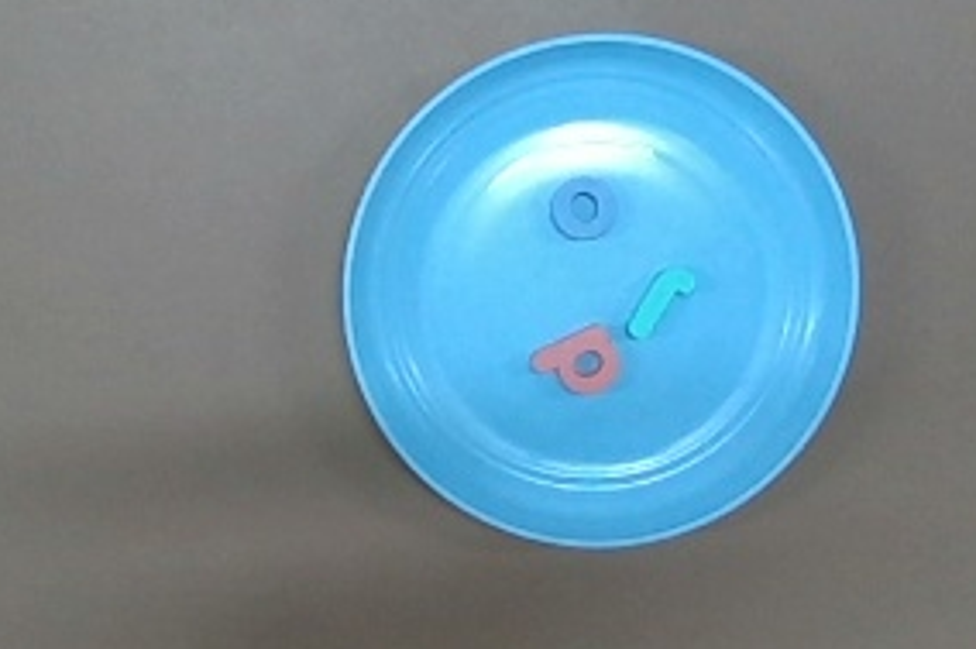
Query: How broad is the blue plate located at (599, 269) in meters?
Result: 0.197m, roughly.
